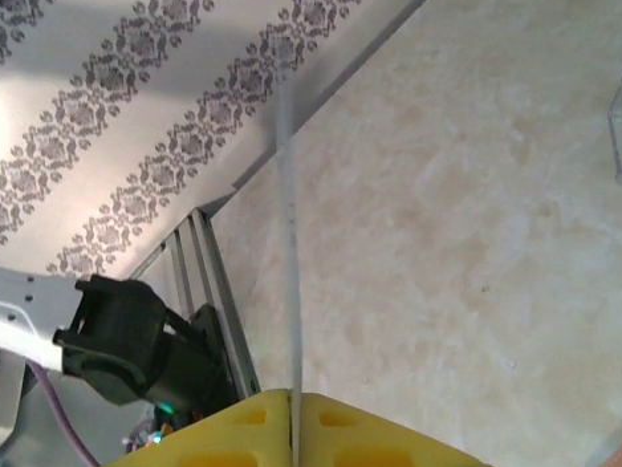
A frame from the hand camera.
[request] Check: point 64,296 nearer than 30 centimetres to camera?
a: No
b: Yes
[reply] a
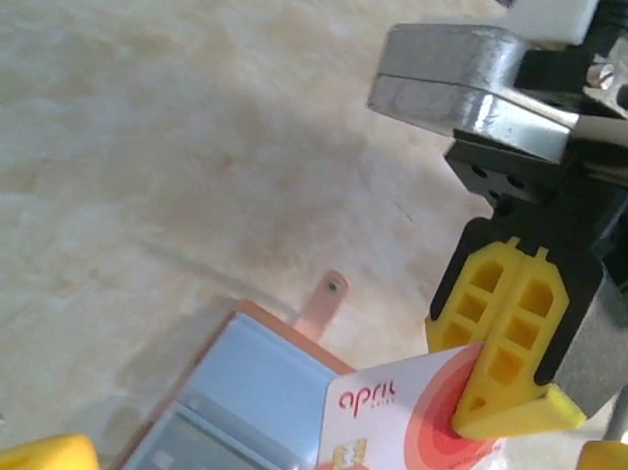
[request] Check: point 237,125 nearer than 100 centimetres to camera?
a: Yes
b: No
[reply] a
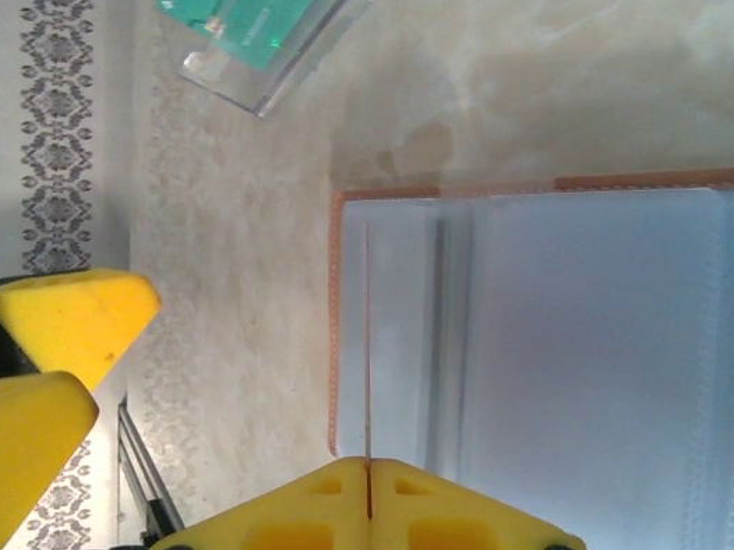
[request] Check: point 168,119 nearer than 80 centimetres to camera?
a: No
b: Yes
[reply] b
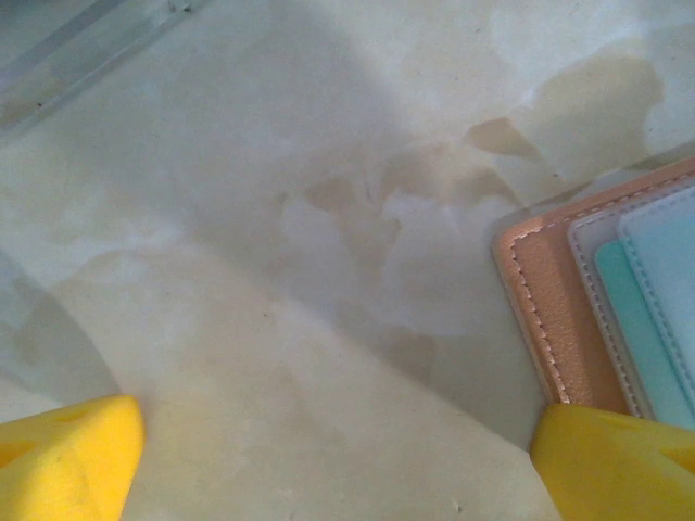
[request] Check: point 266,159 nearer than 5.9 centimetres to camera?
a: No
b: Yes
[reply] a
